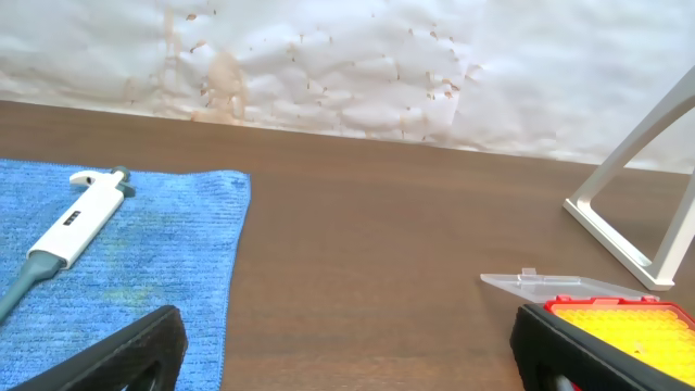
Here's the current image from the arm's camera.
Depth reading at the cloth seen at x=155, y=262, in m? Answer in a sentence. It's roughly 0.308 meters from the lens.
Should the TCP slide left or right to align with the cloth seen at x=155, y=262? Tell me briefly. Left, that's it.
